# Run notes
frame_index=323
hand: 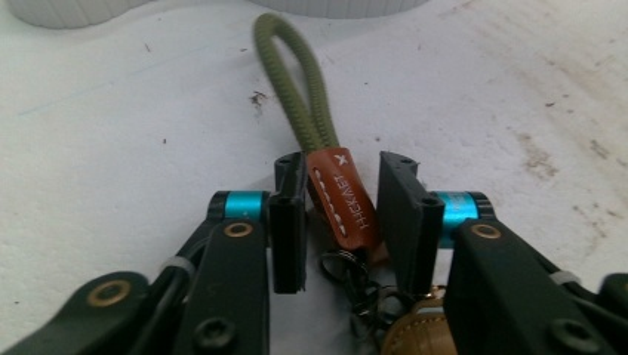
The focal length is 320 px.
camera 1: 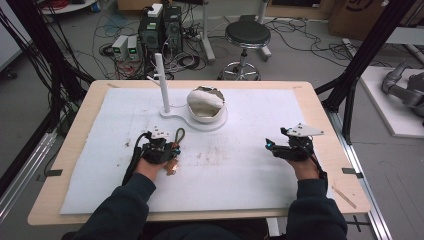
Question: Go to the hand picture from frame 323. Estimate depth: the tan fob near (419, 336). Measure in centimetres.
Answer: 8.7 centimeters

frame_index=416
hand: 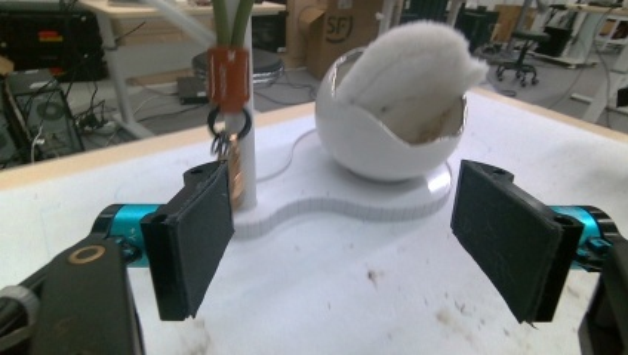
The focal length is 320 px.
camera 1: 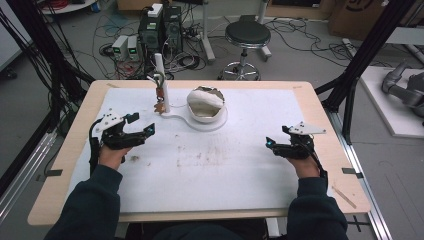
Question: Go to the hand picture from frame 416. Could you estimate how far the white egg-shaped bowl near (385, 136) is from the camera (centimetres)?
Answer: 24.5 centimeters

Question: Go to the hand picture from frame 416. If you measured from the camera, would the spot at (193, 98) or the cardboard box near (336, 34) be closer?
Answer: The spot at (193, 98)

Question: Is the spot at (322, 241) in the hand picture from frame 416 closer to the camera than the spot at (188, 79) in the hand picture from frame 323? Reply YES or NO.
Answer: NO

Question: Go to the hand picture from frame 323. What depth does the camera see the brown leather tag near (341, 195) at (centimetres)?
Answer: 10.0 centimeters

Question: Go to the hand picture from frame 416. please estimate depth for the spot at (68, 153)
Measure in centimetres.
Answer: 129.5 centimeters

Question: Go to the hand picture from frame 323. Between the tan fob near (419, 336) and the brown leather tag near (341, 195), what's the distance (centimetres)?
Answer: 4.5 centimeters

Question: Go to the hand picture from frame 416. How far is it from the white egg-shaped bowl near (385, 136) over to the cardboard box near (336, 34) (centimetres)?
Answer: 232.1 centimeters

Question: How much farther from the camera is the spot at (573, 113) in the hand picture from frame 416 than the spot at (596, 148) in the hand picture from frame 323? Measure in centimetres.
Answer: 226.3 centimeters

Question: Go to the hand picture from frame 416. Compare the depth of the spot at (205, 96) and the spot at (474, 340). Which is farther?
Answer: The spot at (205, 96)

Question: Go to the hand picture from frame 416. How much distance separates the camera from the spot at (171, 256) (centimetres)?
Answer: 7.1 centimeters

